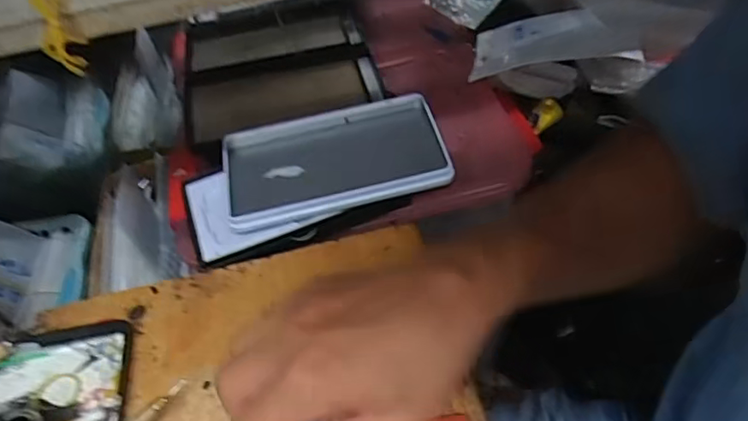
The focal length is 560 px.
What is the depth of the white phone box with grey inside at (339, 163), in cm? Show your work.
Opposite edges: (227, 185), (442, 136)
True size ~ 18.4 cm
Size in the image = sqrt((442 - 227)**2 + (185 - 136)**2) = 221 px
Distance from the camera = focal length * true size / size in the image = 560 * 18.4 / 221 = 46.6 cm
